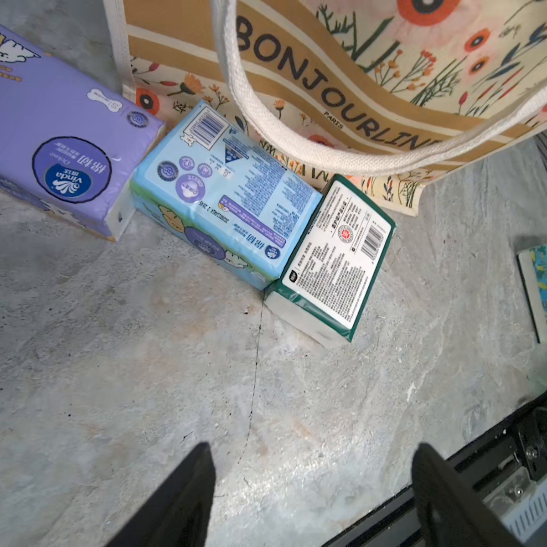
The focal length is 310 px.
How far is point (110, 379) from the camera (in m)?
0.248
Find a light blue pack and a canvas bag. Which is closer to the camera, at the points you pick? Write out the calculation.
Light blue pack: at (214, 188), depth ≈ 25.8 cm
Canvas bag: at (380, 92), depth ≈ 22.9 cm
Comparison: 22.9 < 25.8
Closer: canvas bag
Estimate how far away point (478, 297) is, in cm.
45.1
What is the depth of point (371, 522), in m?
0.311
